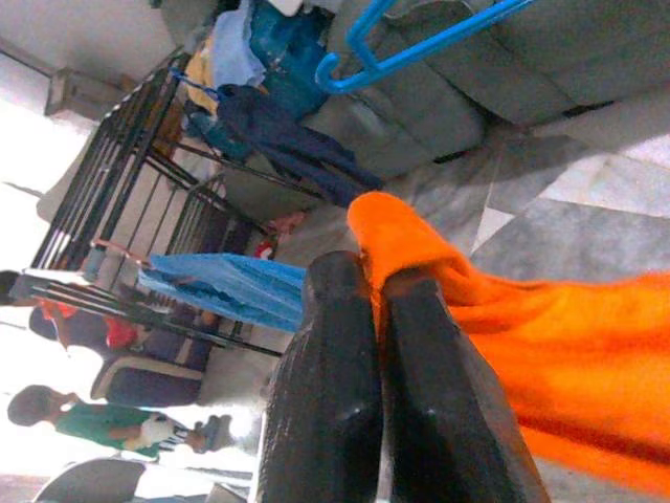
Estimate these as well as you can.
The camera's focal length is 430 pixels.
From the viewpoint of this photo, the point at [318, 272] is 8.2 cm away.
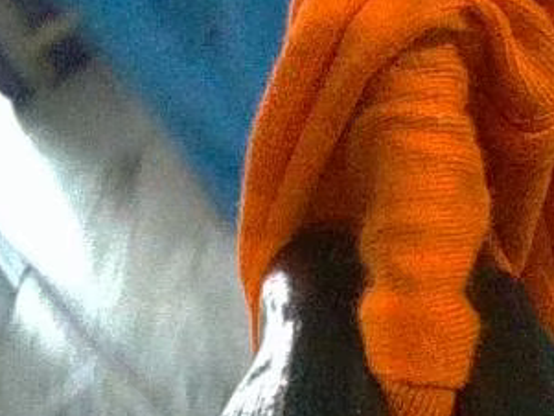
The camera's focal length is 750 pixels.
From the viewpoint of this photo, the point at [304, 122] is 8.3 cm away.
